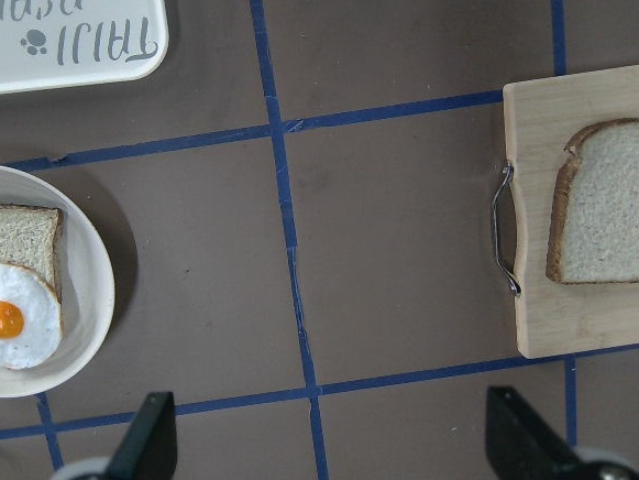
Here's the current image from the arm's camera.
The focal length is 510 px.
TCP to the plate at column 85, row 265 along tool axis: 27.2 centimeters
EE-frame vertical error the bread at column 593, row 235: 1.3 centimeters up
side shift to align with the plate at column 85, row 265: 18.6 centimeters to the left
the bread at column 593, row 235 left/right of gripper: right
